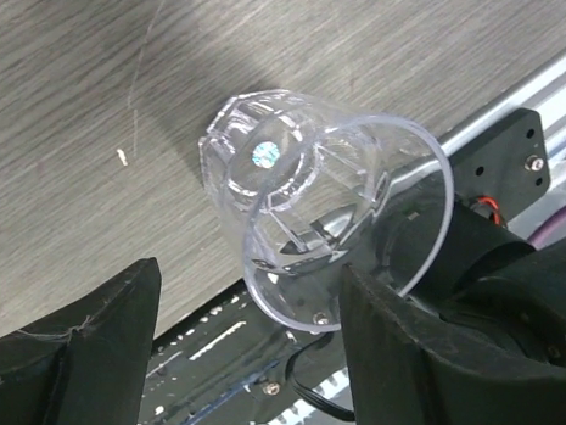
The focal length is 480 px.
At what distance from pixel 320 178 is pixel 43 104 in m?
0.140

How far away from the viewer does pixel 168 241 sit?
240 mm

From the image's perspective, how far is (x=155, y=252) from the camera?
0.784 feet

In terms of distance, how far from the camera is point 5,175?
0.194 metres

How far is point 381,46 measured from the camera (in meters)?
0.244

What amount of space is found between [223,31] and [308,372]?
0.729 feet

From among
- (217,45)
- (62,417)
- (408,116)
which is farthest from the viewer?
(408,116)

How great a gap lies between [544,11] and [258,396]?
28.8cm

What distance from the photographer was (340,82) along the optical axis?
0.795 feet

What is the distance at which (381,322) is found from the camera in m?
0.101

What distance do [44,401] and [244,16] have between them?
0.601 ft

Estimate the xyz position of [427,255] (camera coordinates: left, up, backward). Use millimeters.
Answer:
(-57, -17, -190)

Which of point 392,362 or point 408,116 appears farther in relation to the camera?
point 408,116

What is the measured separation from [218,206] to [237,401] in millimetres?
144

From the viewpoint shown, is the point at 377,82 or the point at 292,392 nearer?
the point at 377,82

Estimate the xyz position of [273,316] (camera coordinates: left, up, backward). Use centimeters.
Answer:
(0.4, -3.6, -16.8)

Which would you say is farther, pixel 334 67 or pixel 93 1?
pixel 334 67

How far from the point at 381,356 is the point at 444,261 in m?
0.165

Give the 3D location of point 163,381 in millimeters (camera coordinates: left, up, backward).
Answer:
(71, -100, -276)

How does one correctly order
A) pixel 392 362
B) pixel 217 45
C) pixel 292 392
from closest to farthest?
pixel 392 362
pixel 217 45
pixel 292 392

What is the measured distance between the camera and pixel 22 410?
5.9 cm

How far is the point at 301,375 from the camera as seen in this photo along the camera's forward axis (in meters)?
0.318

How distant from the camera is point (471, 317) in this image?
0.211 m
